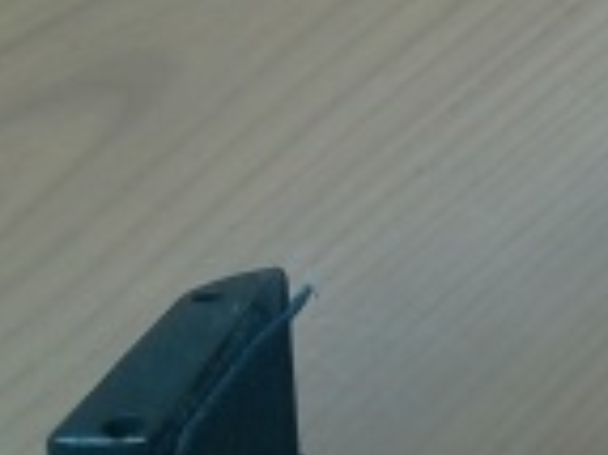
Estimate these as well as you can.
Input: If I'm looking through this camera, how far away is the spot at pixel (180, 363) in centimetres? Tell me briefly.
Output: From the viewpoint of this photo, the spot at pixel (180, 363) is 8.3 centimetres away.
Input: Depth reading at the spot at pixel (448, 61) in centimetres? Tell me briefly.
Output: The range from the camera to the spot at pixel (448, 61) is 16.5 centimetres.
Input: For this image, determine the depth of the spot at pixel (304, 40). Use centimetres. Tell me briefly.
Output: The spot at pixel (304, 40) has a depth from the camera of 17.5 centimetres.
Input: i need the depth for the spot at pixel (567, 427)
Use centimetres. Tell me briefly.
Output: Seen from the camera, the spot at pixel (567, 427) lies at a depth of 13.2 centimetres.
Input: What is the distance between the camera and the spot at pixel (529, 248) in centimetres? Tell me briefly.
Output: The camera is separated from the spot at pixel (529, 248) by 14.6 centimetres.
